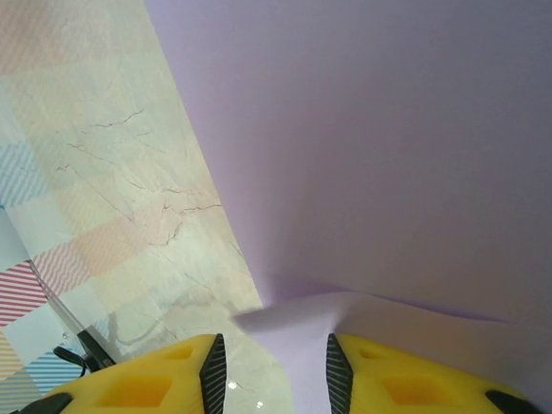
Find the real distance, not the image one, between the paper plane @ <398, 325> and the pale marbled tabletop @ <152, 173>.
90 mm or so.

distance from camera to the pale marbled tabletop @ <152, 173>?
About 125 mm.

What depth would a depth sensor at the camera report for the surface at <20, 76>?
About 182 mm.

